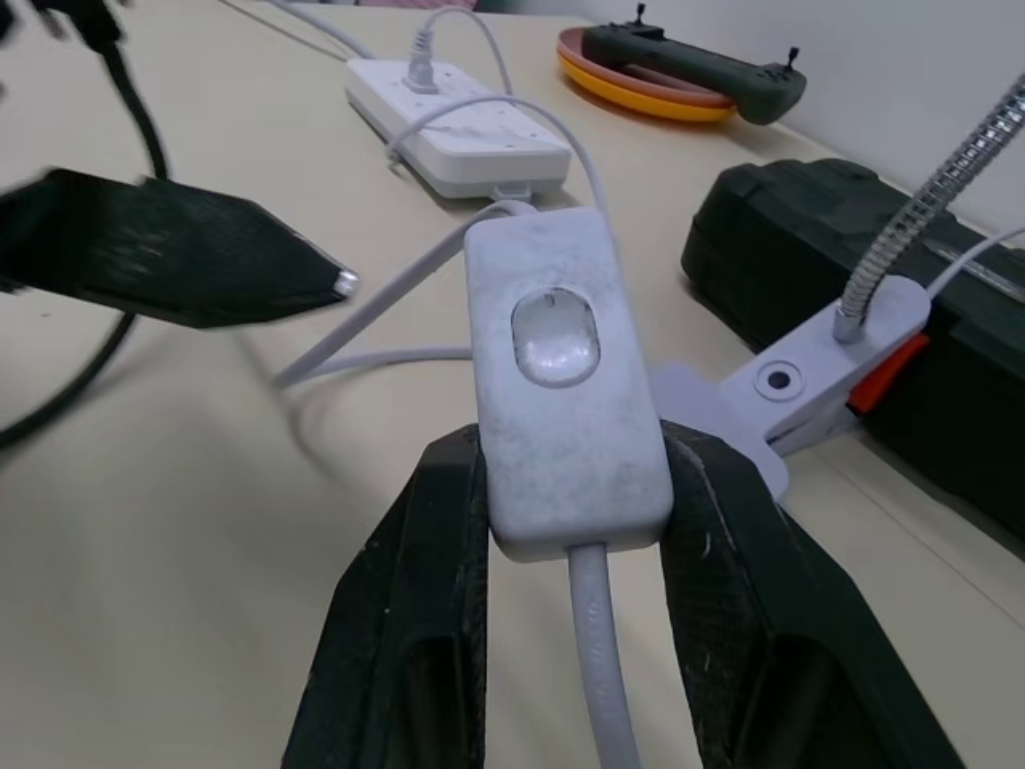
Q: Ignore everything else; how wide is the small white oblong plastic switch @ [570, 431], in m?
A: about 0.02 meters
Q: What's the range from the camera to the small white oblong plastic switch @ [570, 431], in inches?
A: about 3 inches
